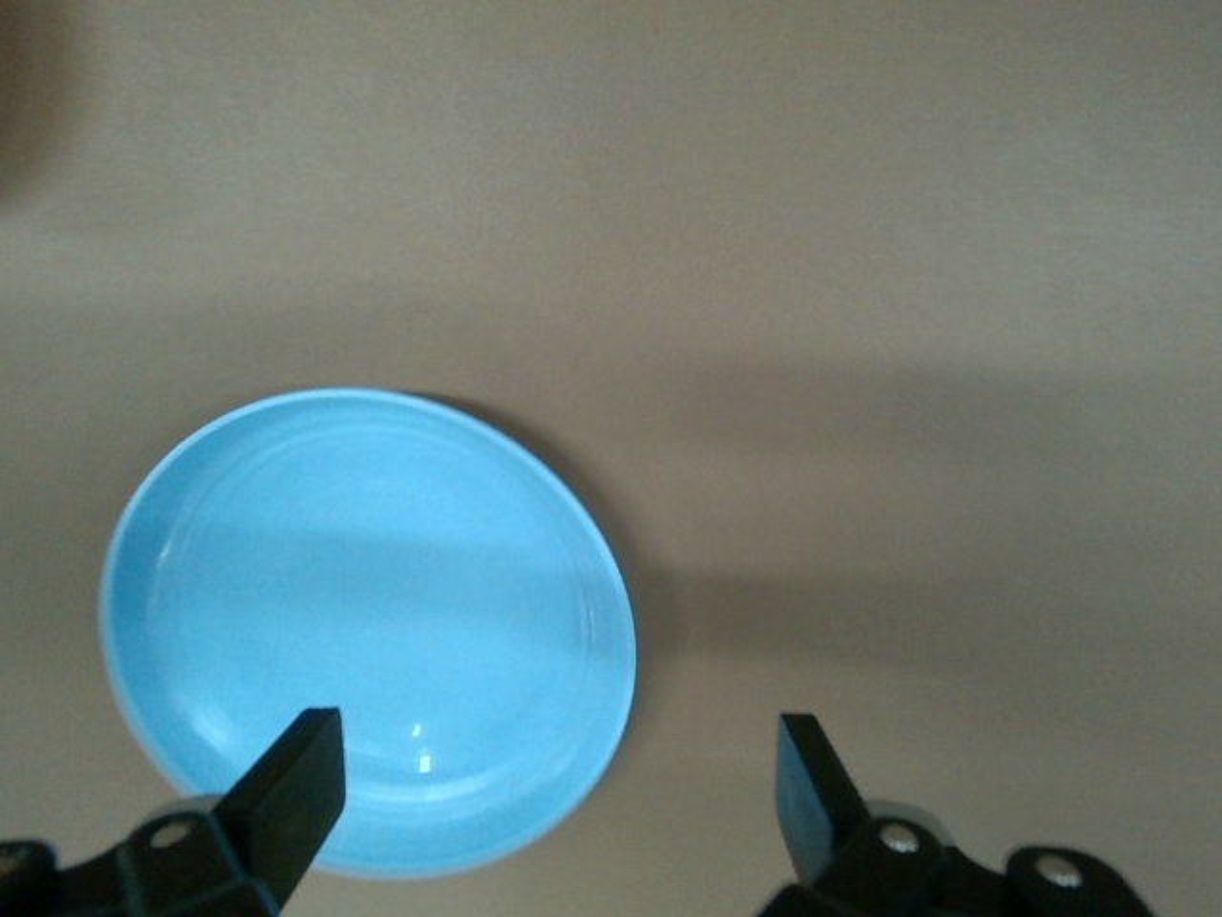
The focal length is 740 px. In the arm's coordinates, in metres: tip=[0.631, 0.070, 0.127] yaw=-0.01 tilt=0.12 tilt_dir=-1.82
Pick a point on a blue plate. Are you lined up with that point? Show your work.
Blue plate: pixel (363, 553)
Going straight down, the gripper lands at: (590, 560)
Gap right in the picture ≈ -0.087 m
Gap up in the picture ≈ -0.002 m
Picture right, in the arm's axes = (cos(yaw), sin(yaw)) = (cos(-0.01), sin(-0.01)) = (1.000, -0.010)
Picture up, in the arm's axes = (-sin(yaw), cos(yaw)) = (0.010, 1.000)
Move = gap right × picture right + gap up × picture up = -0.087 × (1.000, -0.010) + (-0.002) × (0.010, 1.000) = (-0.087, -0.001) m
Goal = tip + move = (0.631, 0.070) + (-0.087, -0.001) = (0.544, 0.069) m
Distance to move = √((-0.087)² + (-0.001)²) = 0.087 m
Lined up (within 0.02 m)? 0.087 ≥ 0.02, so no
